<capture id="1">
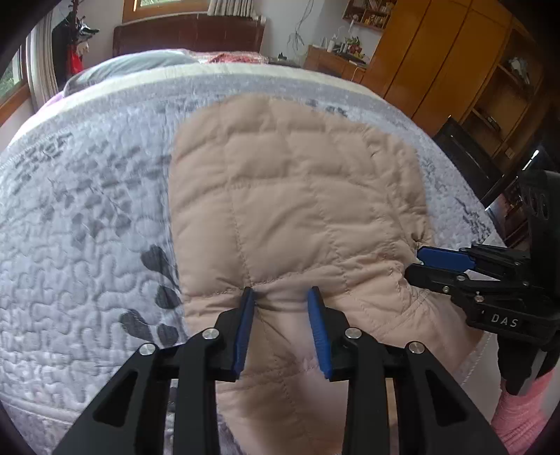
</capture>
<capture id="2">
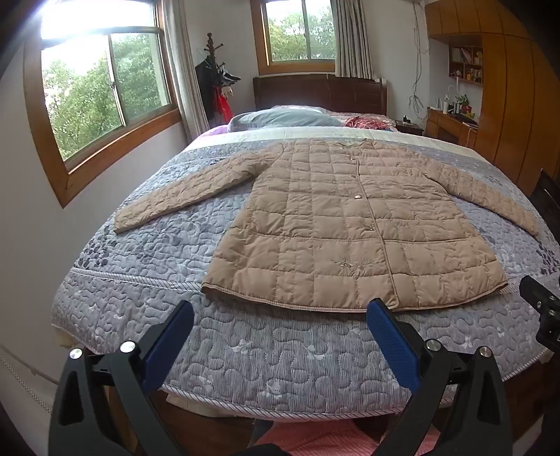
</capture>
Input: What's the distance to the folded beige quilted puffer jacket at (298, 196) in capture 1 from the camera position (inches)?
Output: I'd say 6 in.
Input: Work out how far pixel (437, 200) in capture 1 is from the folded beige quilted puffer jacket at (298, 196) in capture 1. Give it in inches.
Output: Around 15 in.
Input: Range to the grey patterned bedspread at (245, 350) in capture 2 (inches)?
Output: Maybe 9 in.
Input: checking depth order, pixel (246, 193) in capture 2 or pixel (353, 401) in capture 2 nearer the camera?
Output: The closer one is pixel (353, 401) in capture 2.
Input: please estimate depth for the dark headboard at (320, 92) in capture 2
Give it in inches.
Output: About 91 in.
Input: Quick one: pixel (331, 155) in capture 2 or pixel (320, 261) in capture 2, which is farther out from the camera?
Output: Looks like pixel (331, 155) in capture 2.
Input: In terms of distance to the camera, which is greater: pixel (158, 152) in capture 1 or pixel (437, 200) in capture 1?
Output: Farther: pixel (437, 200) in capture 1
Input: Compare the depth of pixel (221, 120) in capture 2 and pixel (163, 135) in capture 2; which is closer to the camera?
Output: Should be pixel (163, 135) in capture 2.
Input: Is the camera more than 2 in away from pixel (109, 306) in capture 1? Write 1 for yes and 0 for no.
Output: 1
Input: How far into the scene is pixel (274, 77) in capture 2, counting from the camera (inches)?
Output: About 89 in.
